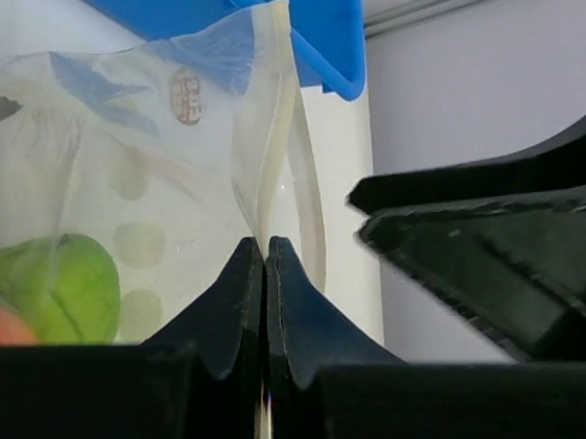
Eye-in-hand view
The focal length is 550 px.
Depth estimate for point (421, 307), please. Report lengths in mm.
Roughly 817 mm

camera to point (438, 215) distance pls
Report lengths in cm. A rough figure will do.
Roughly 17 cm

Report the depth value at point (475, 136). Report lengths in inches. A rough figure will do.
Roughly 33 in

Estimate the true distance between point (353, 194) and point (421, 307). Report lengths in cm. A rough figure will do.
Roughly 63 cm

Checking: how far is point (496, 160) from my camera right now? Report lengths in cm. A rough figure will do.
Roughly 23 cm

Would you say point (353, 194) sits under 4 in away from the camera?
No

